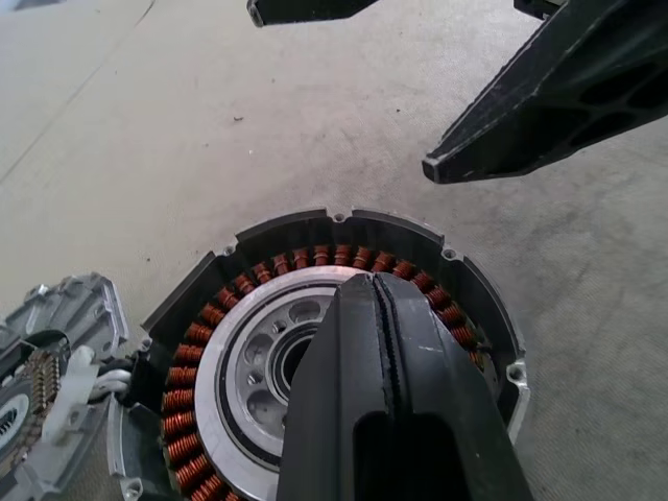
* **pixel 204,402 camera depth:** 10 centimetres
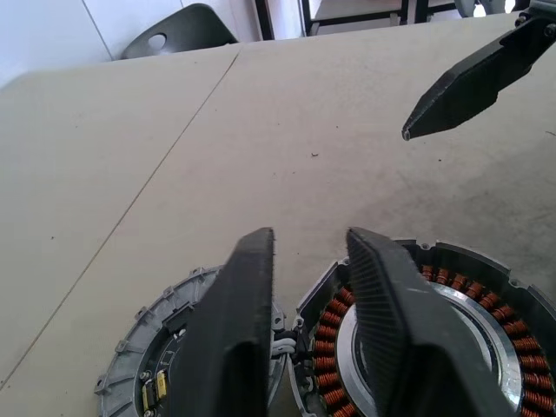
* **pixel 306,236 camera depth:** 20 centimetres
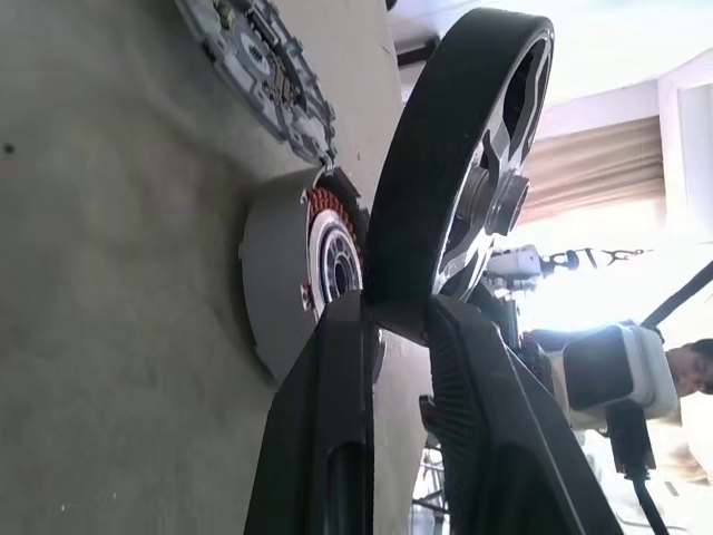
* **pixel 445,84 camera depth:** 9 centimetres
